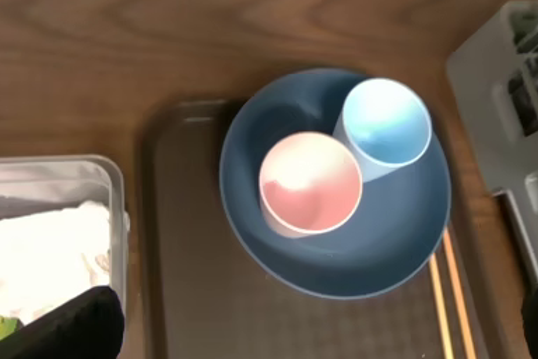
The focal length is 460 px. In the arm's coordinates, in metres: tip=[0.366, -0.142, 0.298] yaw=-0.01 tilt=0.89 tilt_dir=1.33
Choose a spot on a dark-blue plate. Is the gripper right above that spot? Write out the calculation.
Dark-blue plate: at (351, 263)
Spot straight below the gripper: (219, 329)
Offset right in the image ≈ 0.107 m
Offset up in the image ≈ 0.057 m
Image right, in the arm's axes = (cos(yaw), sin(yaw)) = (cos(-0.01), sin(-0.01)) = (1.000, -0.010)
Image up, in the arm's axes = (-sin(yaw), cos(yaw)) = (0.010, 1.000)
Move = offset right × image right + offset up × image up = 0.107 × (1.000, -0.010) + 0.057 × (0.010, 1.000) = (0.108, 0.056) m
New position = tip + move = (0.366, -0.142) + (0.108, 0.056) = (0.474, -0.086) m
Length of the move = √(0.108² + 0.056²) = 0.122 m
Lined up (within 0.02 m)? 0.122 ≥ 0.02, so no
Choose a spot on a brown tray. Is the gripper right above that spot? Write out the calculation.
Brown tray: at (248, 340)
Spot straight below the gripper: (219, 329)
Offset right in the image ≈ 0.023 m
Offset up in the image ≈ -0.007 m
Image right, in the arm's axes = (cos(yaw), sin(yaw)) = (cos(-0.01), sin(-0.01)) = (1.000, -0.010)
Image up, in the arm's axes = (-sin(yaw), cos(yaw)) = (0.010, 1.000)
Move = offset right × image right + offset up × image up = 0.023 × (1.000, -0.010) + (-0.007) × (0.010, 1.000) = (0.023, -0.007) m
New position = tip + move = (0.366, -0.142) + (0.023, -0.007) = (0.389, -0.149) m
Length of the move = √(0.023² + (-0.007)²) = 0.024 m
Lined up (within 0.02 m)? 0.024 ≥ 0.02, so no
